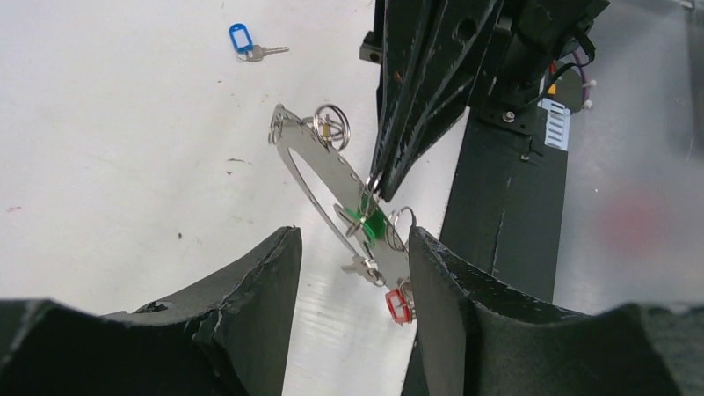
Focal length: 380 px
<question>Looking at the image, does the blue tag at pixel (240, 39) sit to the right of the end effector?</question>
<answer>No</answer>
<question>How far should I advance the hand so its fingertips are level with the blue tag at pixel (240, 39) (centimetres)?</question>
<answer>36.2 centimetres</answer>
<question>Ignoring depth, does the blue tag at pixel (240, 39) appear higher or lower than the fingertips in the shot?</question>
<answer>Higher</answer>
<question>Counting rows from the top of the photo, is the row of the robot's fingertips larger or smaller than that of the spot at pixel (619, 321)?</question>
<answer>Smaller</answer>
